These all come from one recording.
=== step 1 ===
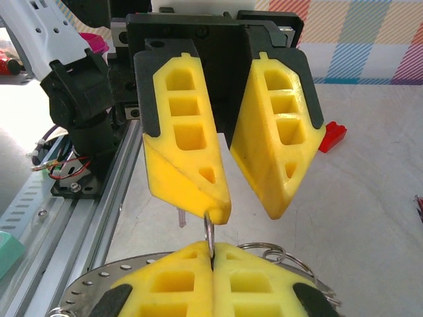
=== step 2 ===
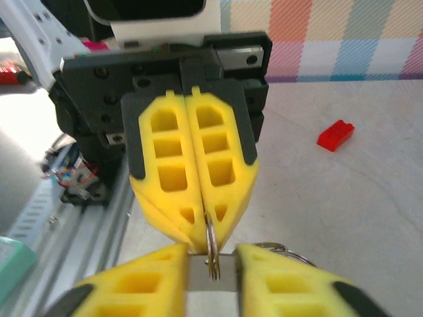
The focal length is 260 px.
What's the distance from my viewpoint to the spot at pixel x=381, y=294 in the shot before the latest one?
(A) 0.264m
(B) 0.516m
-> A
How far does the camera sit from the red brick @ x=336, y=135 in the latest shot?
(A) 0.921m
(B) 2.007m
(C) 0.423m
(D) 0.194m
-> C
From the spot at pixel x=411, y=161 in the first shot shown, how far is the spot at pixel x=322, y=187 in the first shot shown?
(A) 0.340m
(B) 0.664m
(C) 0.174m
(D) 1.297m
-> C
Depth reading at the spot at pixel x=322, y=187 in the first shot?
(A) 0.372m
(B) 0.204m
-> A
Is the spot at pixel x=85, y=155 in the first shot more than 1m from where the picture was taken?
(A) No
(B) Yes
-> A
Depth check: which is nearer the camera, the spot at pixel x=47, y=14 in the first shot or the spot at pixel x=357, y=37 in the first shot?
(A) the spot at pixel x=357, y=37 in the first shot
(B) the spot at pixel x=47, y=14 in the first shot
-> B
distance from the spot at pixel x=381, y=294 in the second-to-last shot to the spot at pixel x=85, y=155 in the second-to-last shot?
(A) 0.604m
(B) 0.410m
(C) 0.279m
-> B
